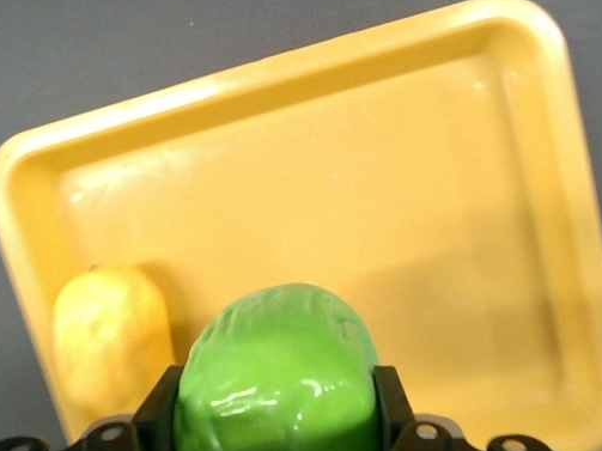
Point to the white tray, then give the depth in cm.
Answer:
can't see any white tray
